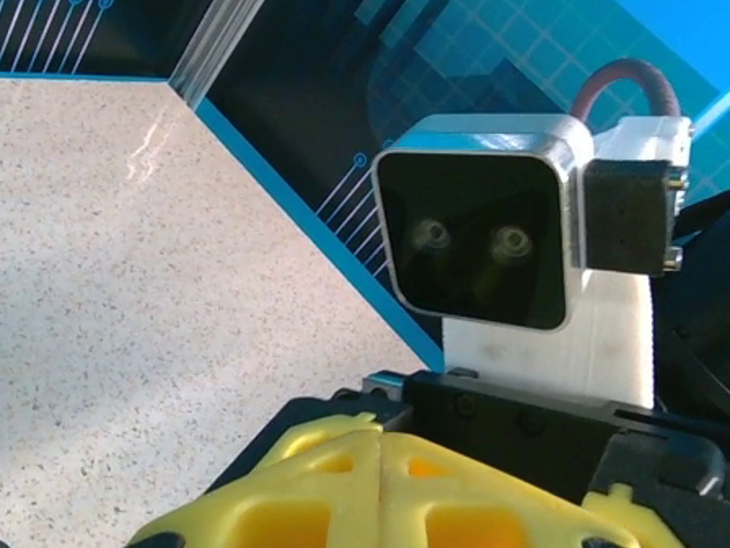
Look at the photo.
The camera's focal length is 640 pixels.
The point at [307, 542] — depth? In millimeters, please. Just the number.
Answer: 73
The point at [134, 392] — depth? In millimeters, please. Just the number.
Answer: 467
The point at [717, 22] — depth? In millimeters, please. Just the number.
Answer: 575
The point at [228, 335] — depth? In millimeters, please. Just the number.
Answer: 567
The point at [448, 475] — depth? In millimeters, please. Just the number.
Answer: 78
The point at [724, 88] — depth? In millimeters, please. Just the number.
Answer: 587
